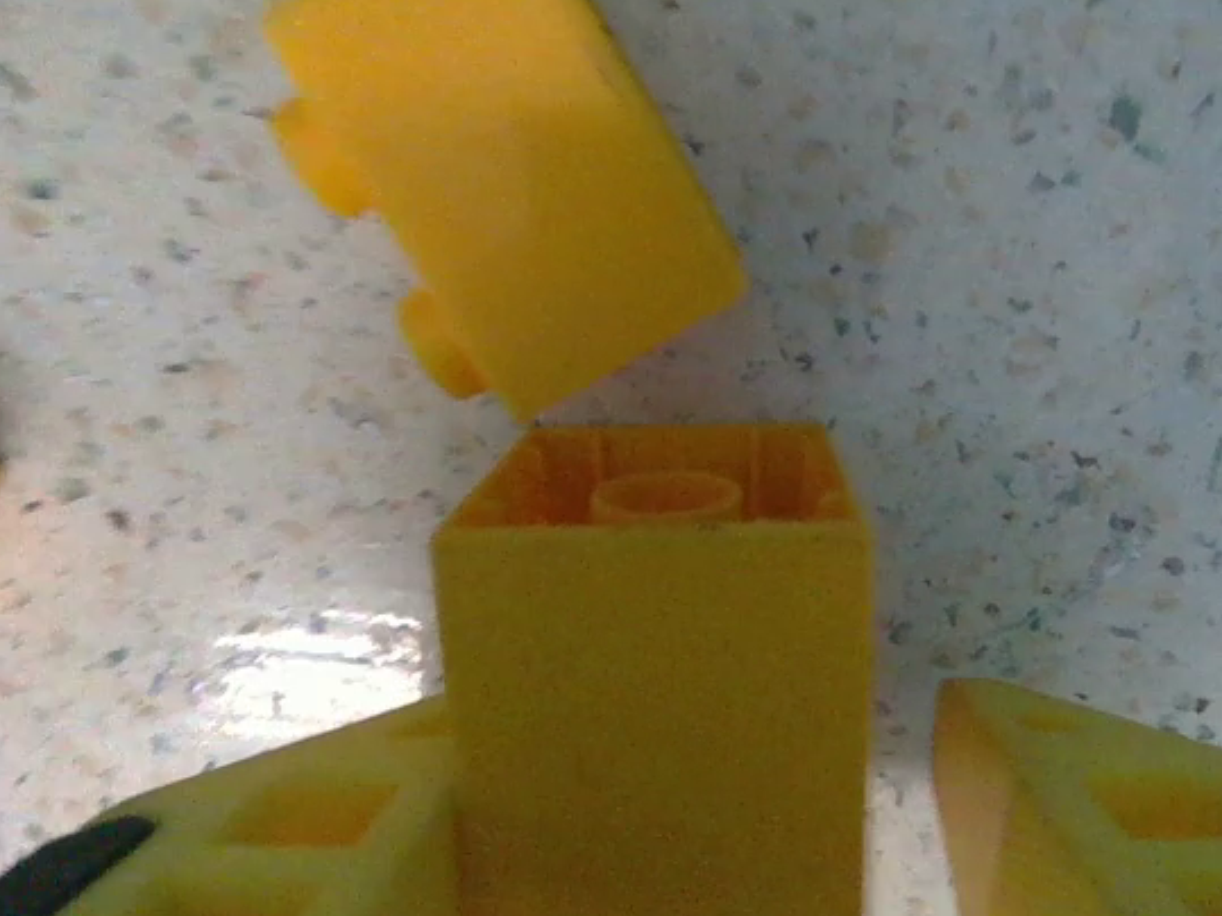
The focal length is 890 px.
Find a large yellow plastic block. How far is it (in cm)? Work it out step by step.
Location: (472, 105)
Opposite edges: (385, 218), (631, 68)
Span in the image = √((631 - 385)² + (218 - 68)²) = 288 px
True span ≈ 1.9 cm
Distance from the camera = focal length · true span / span in the image = 890 · 1.9 / 288 = 5.9 cm
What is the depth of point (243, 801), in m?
0.066
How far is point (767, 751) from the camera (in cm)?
6.6
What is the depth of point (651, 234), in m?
0.059
